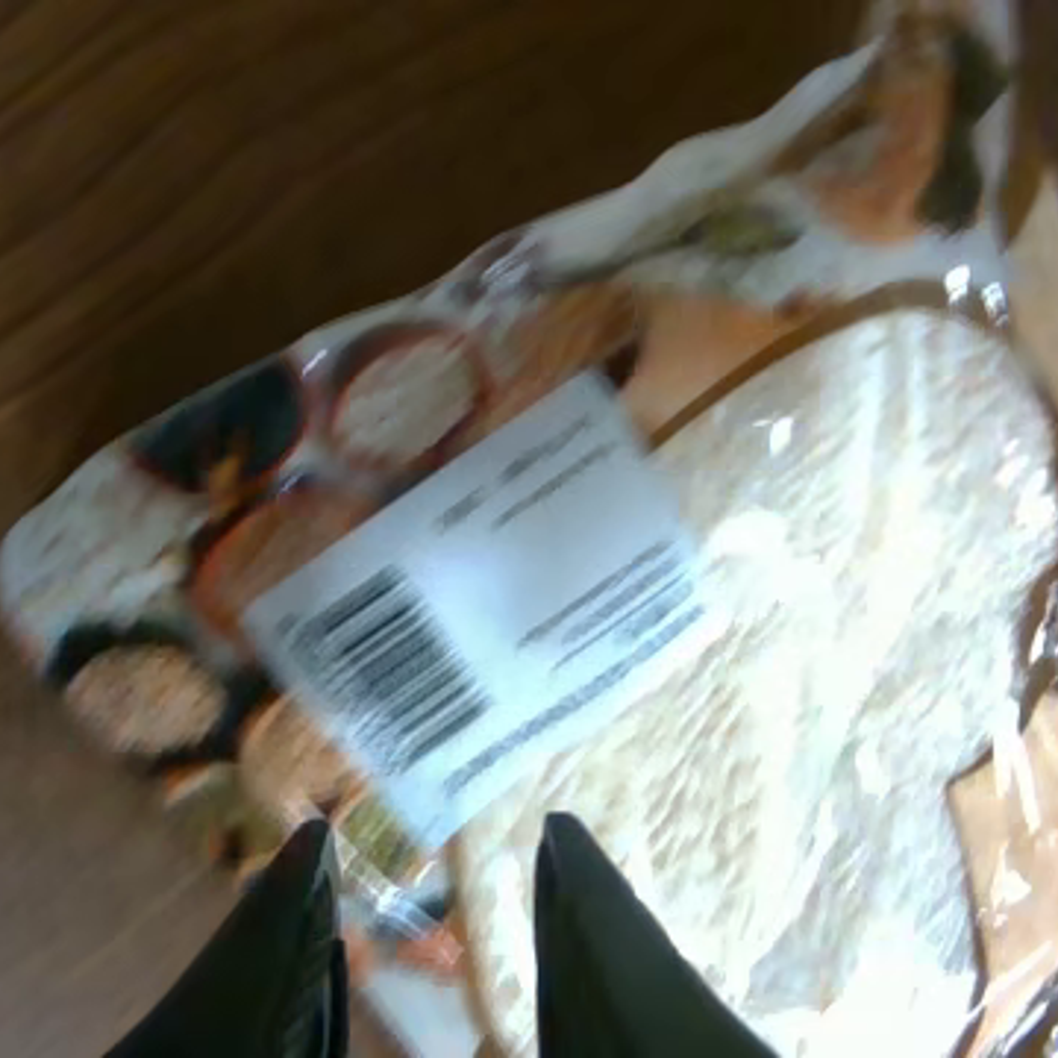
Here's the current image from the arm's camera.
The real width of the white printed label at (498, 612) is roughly 5.0 centimeters.
